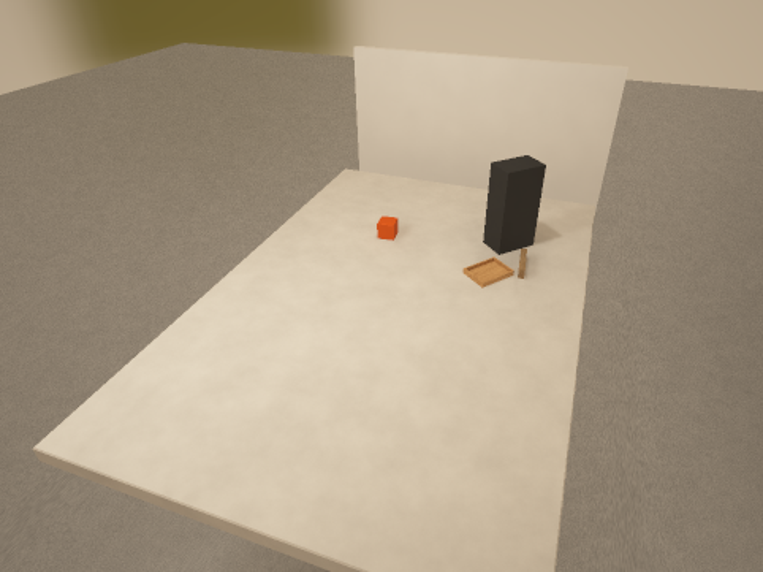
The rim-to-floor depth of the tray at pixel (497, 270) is 0.3 inches.
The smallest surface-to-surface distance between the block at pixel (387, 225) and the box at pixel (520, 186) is 7.6 inches.
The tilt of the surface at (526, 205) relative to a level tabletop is 90 deg.
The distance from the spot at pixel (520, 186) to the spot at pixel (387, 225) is 11.6 inches.
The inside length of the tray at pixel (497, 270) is 2.9 inches.
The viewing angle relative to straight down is 54 deg.
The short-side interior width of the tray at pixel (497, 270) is 2.1 inches.
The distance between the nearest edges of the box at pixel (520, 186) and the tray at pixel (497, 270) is 1.1 inches.
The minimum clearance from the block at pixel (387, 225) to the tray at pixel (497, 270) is 7.5 inches.
